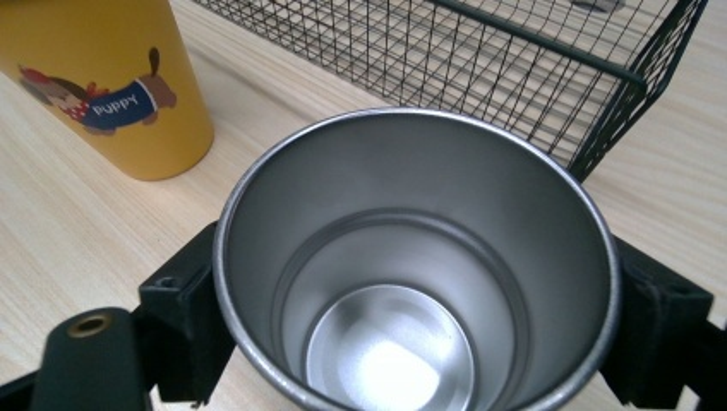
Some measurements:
> Which of the steel cup at (412,264) and the yellow cup at (110,84) is at the greater distance from the camera?
The yellow cup
> Report the depth value at the surface at (184,279). In metres, please.
Roughly 0.064 m
> How far apart, point to point, are the yellow cup at (110,84) and the steel cup at (412,264)? In metres, please.
Roughly 0.141 m
> Where along the depth axis is the surface at (504,357), counting from the camera? In metres, please.
Roughly 0.094 m
